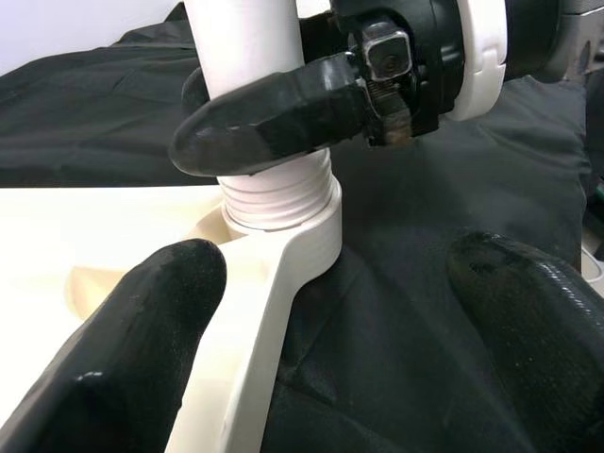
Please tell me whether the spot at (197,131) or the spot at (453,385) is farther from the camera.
spot at (453,385)
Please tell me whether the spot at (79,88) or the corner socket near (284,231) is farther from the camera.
spot at (79,88)
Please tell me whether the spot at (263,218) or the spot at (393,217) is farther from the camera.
spot at (393,217)
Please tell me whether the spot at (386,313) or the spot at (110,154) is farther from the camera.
spot at (110,154)
